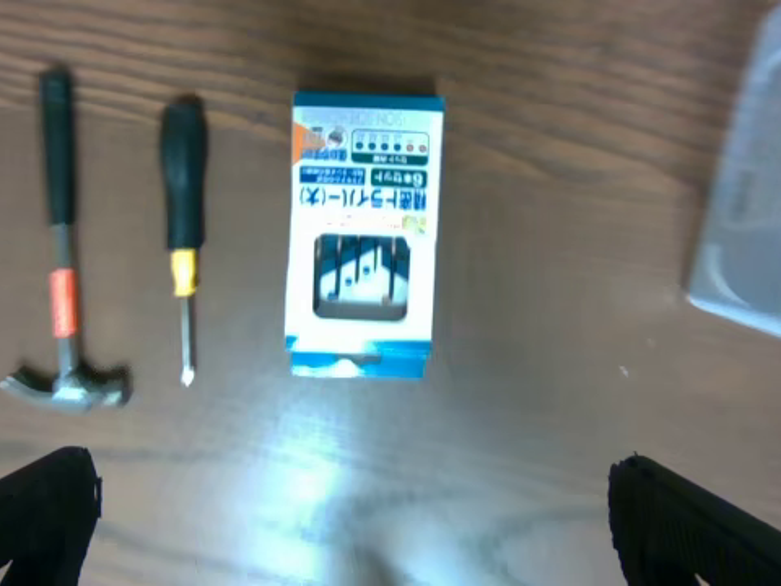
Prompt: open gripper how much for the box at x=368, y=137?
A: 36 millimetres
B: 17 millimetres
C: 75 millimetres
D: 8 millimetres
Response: C

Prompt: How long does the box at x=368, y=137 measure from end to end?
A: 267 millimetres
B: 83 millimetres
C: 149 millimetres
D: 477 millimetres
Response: C

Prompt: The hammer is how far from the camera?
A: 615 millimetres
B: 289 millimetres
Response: B

